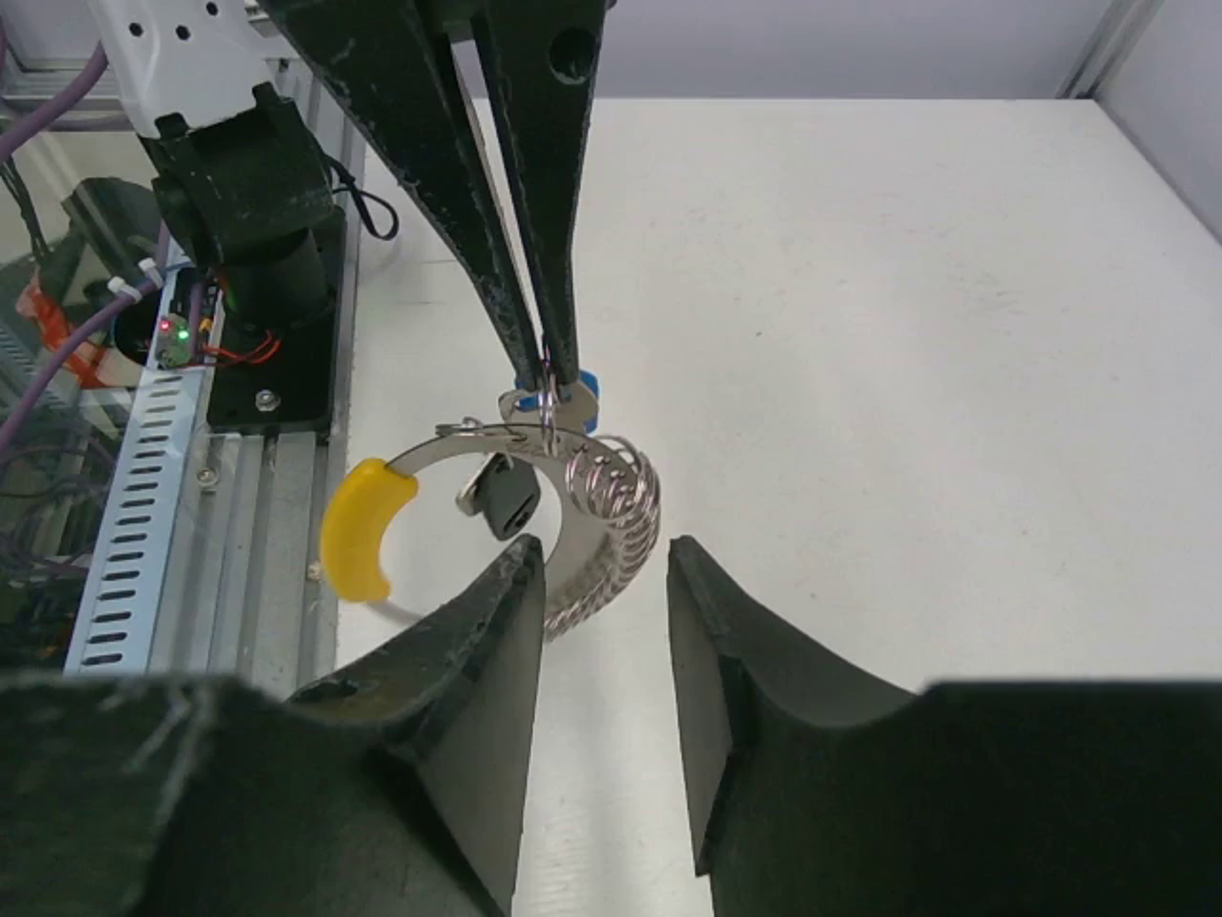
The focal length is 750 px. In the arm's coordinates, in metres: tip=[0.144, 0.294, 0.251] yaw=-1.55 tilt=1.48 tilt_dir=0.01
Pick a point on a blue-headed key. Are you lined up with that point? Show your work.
Blue-headed key: pixel (581, 394)
Spot straight below the gripper: (570, 788)
Error right in the image ≈ -0.006 m
Error up in the image ≈ 0.043 m
Image right, in the arm's axes = (cos(yaw), sin(yaw)) = (cos(-1.55), sin(-1.55)) = (0.021, -1.000)
Image up, in the arm's axes = (-sin(yaw), cos(yaw)) = (1.000, 0.021)
Move = error right × image right + error up × image up = -0.006 × (0.021, -1.000) + 0.043 × (1.000, 0.021) = (0.043, 0.007) m
Target = tip + move = (0.144, 0.294) + (0.043, 0.007) = (0.187, 0.301) m
Length of the move = √(0.043² + 0.007²) = 0.044 m
Lined up (within 0.02 m)? 0.044 ≥ 0.02, so no
